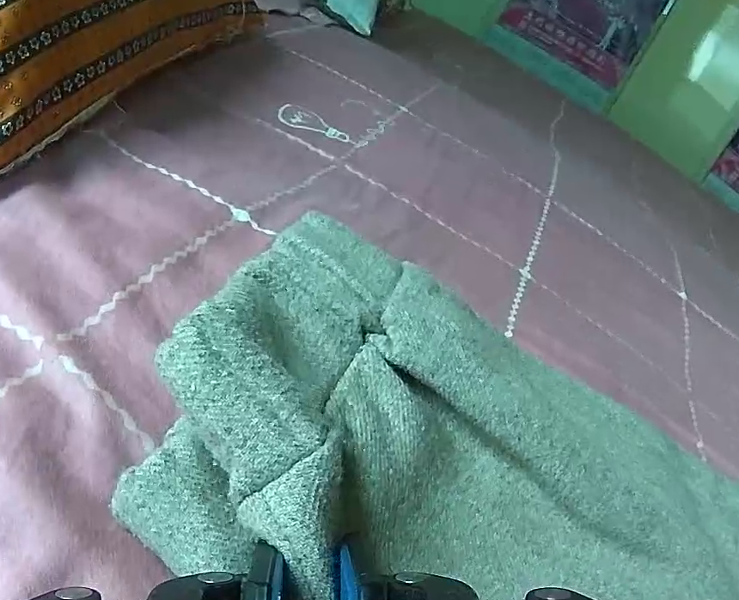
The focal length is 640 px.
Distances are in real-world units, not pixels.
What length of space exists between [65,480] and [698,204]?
102.6 centimetres

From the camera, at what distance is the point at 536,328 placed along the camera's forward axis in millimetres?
342

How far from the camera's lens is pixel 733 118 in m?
1.58

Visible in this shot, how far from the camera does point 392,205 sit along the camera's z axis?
38.1cm

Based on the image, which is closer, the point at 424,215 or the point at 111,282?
the point at 111,282

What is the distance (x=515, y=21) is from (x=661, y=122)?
1.597 ft

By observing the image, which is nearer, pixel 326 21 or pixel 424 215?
pixel 424 215

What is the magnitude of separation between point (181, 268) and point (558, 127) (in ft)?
2.31

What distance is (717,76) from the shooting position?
5.054 feet

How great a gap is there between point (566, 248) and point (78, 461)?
38.4 cm

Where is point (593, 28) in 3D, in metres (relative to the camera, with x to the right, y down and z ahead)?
(0.617, -0.758, 1.590)

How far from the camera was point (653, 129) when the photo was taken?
65.48 inches

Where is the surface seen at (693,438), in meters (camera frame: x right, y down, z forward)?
(0.190, 0.073, 0.336)

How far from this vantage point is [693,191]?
1033 mm

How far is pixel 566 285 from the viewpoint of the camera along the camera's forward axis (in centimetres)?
40.8

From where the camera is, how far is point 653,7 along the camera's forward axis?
1514 mm

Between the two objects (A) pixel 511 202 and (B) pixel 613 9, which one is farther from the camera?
(B) pixel 613 9
